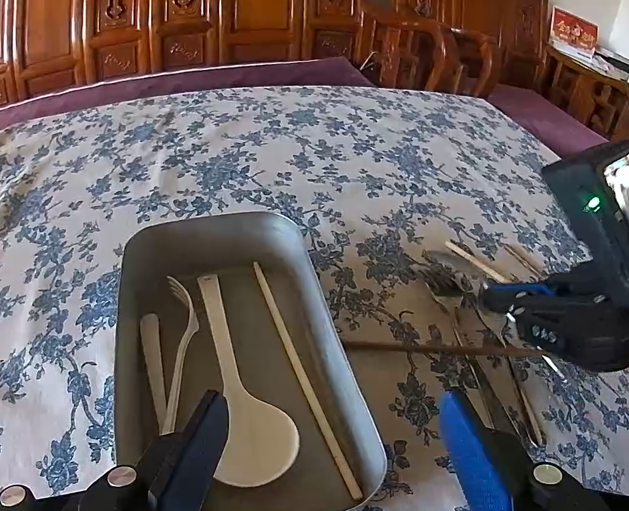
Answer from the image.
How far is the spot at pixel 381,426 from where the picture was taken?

I'd say 0.230 meters.

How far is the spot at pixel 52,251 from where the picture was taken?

I'd say 0.324 meters.

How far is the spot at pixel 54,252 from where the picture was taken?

I'd say 0.322 meters.

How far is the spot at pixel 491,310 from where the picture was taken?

I'd say 0.281 meters.

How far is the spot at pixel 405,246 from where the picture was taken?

I'd say 0.362 meters.

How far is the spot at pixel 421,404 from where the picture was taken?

I'd say 0.242 meters.

